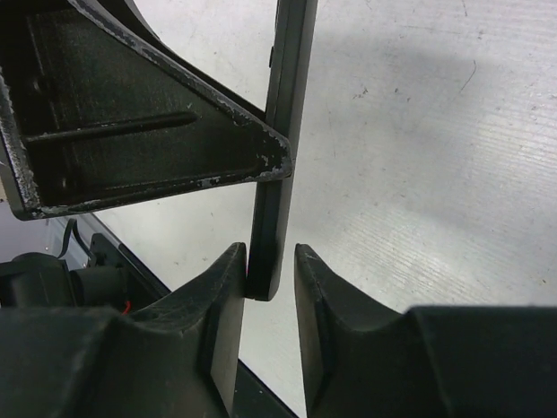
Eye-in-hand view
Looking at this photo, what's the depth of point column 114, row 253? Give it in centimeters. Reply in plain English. Maybe 48.5 cm.
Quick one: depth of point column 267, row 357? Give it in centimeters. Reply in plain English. Estimated at 32.1 cm.
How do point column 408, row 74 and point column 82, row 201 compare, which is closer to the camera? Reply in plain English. Point column 82, row 201 sits closer.
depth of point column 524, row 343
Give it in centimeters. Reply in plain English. The camera is 3.2 cm from point column 524, row 343.
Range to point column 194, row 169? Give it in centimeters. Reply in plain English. The depth is 11.6 cm.
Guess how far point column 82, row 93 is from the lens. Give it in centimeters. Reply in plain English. Estimated at 10.8 cm.
